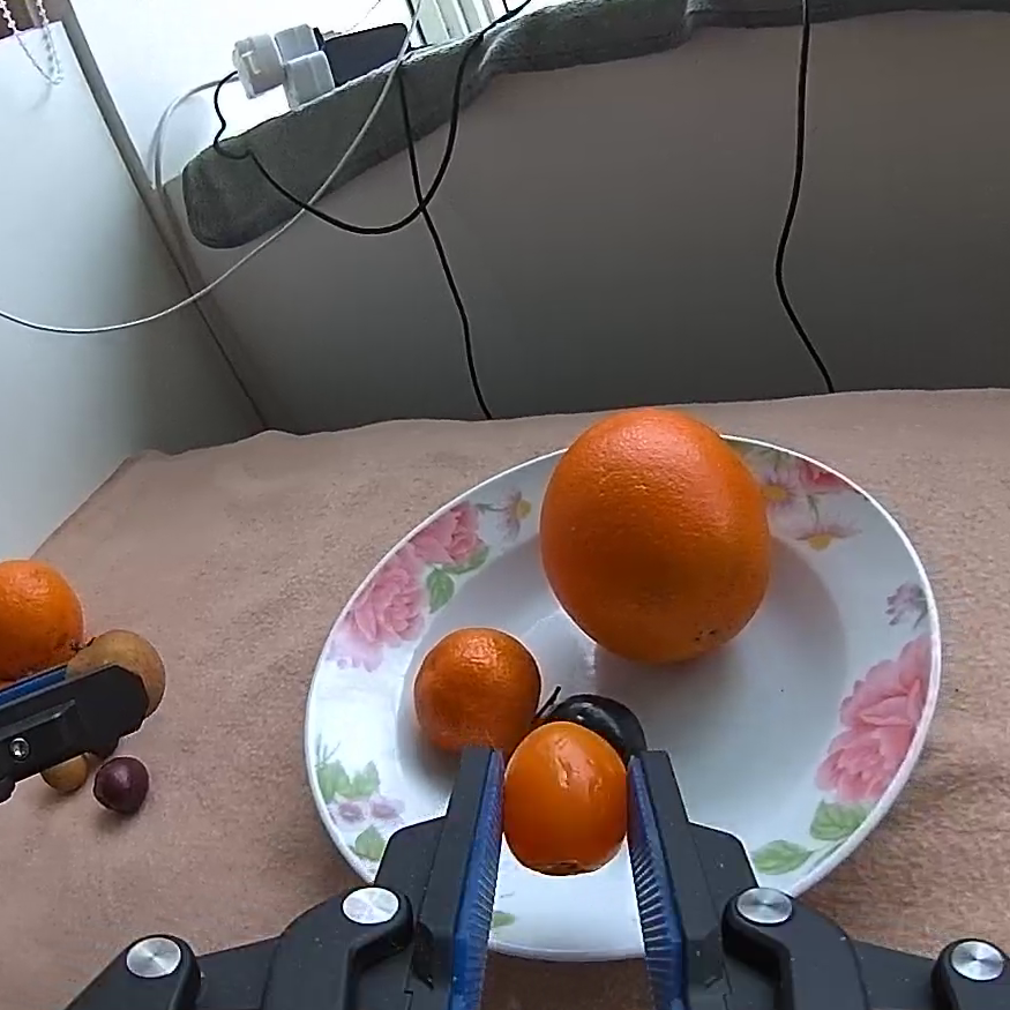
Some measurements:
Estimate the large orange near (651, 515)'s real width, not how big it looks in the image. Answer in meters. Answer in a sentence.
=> The span of the large orange near (651, 515) from edge to edge is 0.062 metres.
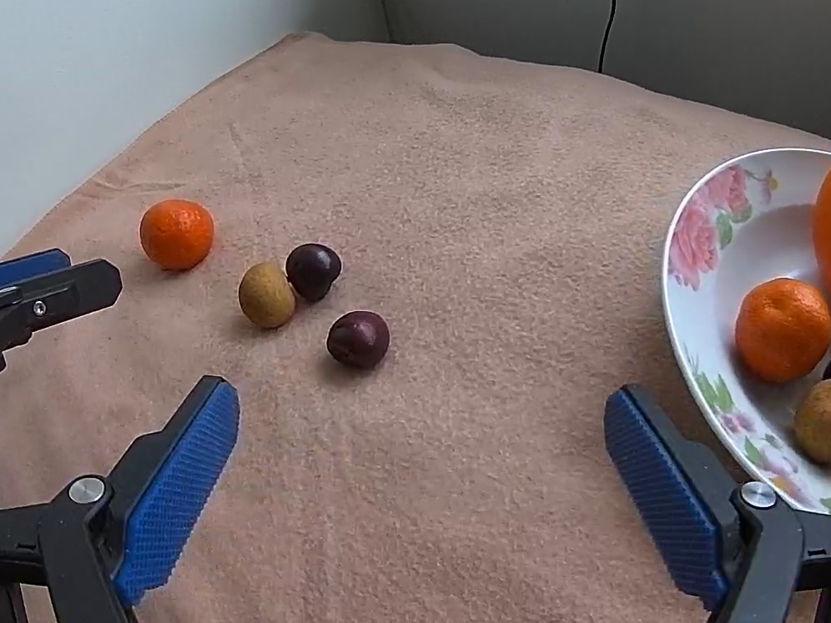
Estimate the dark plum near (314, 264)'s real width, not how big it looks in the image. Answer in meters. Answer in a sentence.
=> The span of the dark plum near (314, 264) from edge to edge is 0.024 metres.
